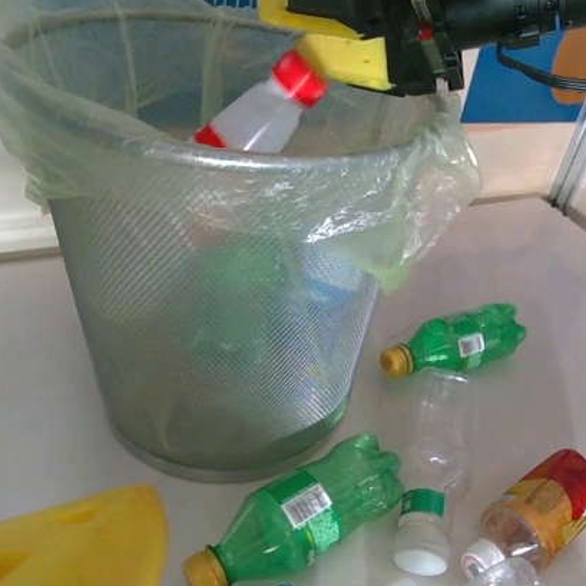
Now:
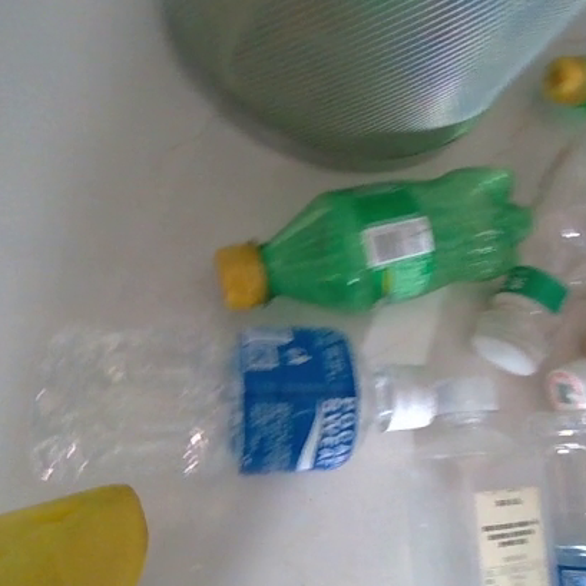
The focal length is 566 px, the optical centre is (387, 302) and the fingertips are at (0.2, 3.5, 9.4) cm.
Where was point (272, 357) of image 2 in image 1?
out of view
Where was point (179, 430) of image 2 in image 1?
out of view
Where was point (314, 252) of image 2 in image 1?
[252, 537]
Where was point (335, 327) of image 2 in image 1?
[284, 583]
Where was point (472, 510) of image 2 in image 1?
out of view
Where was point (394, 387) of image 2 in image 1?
out of view
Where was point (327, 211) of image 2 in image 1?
[254, 505]
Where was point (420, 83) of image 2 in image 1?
[292, 400]
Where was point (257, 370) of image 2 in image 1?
out of view
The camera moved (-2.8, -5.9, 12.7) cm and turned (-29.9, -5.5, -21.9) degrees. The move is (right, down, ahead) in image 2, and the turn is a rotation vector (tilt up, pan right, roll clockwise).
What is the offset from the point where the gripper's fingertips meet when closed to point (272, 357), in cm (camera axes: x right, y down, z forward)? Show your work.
Match in image 1: out of view, so can't triangulate
Depth ~ 22.6 cm
Right of the camera = (x - centre x) * depth / focal length = (272 - 387) * 22.6 / 566 = -4.6 cm
Down from the camera = (y - centre y) * depth / focal length = (357 - 302) * 22.6 / 566 = 2.2 cm
Offset = (right, down, depth) - fingertips = (-4.6, 2.2, 22.6) - (0.2, 3.5, 9.4) = (-4.8, -1.3, 13.2) cm
Is that point where the fingertips would close? no
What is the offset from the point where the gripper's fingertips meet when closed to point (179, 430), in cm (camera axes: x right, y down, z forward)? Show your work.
Match in image 1: out of view, so can't triangulate
Depth ~ 22.8 cm
Right of the camera = (x - centre x) * depth / focal length = (179 - 387) * 22.8 / 566 = -8.4 cm
Down from the camera = (y - centre y) * depth / focal length = (430 - 302) * 22.8 / 566 = 5.2 cm
Offset = (right, down, depth) - fingertips = (-8.4, 5.2, 22.8) - (0.2, 3.5, 9.4) = (-8.6, 1.7, 13.4) cm
Is that point where the fingertips would close? no
